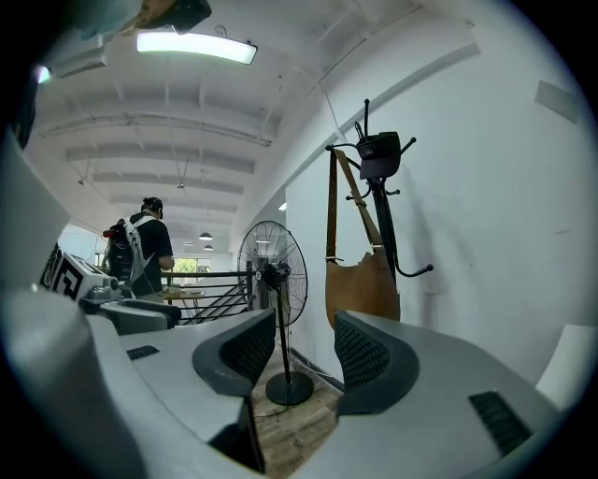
**Question:** How far away from the viewer does the spot at pixel (215, 180) sit in centimeters?
**Answer:** 340 centimetres.

**Question:** What's the depth of the spot at pixel (306, 247) in this frame in centimeters?
**Answer:** 137 centimetres.

**Question:** How much distance lies between the spot at pixel (264, 135) and the spot at pixel (220, 307), point to point in centimeters?
**Answer:** 333 centimetres.

**Question:** Which of the spot at pixel (220, 307) or the spot at pixel (303, 176) is the shorter distance from the camera?
**Answer:** The spot at pixel (303, 176).

**Question:** How far off is the spot at pixel (264, 135) from whoever took this picture in centimeters?
**Answer:** 220 centimetres.

**Question:** So which is further, the spot at pixel (317, 119) or the spot at pixel (419, 192)?
**Answer:** The spot at pixel (317, 119).

